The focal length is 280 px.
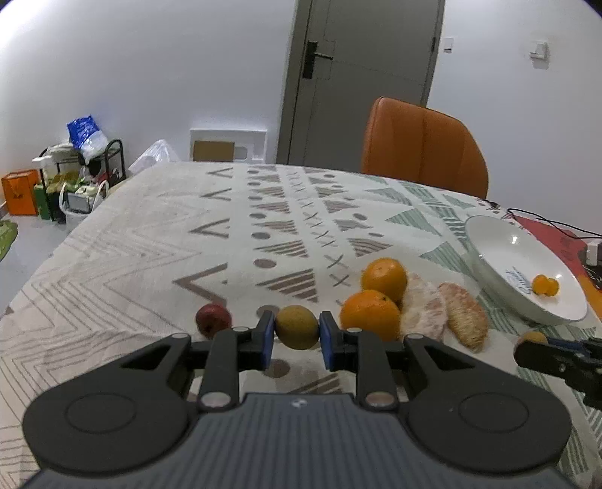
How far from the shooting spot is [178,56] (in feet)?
3.882

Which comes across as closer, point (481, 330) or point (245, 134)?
point (481, 330)

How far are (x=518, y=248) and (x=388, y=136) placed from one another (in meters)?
0.449

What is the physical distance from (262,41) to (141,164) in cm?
95.3

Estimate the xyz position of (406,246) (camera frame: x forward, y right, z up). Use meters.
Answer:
(0.293, 0.118, 0.005)

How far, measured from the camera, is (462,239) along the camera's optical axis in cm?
33.9

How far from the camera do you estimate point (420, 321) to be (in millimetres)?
194

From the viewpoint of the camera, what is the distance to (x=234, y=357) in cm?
8.1

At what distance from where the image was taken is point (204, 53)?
3.952 ft

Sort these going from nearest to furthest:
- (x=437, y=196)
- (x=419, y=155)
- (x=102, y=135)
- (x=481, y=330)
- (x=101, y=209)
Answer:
(x=481, y=330)
(x=101, y=209)
(x=437, y=196)
(x=419, y=155)
(x=102, y=135)

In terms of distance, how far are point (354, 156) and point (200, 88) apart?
102.1cm

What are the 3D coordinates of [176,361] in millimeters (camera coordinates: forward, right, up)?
(74, -37, -33)

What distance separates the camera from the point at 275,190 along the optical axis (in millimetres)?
374

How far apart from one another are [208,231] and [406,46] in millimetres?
1730

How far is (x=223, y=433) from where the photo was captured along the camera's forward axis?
1.86 inches

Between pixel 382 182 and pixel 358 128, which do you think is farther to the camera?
pixel 358 128

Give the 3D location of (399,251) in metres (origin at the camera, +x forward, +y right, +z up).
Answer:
(0.283, 0.106, 0.000)

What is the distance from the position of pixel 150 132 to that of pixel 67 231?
0.786m

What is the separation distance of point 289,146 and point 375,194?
1315mm

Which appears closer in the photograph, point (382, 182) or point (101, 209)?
point (101, 209)

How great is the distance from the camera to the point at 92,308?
0.550ft

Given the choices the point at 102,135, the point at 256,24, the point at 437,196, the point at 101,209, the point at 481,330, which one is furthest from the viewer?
the point at 102,135

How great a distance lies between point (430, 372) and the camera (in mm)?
68
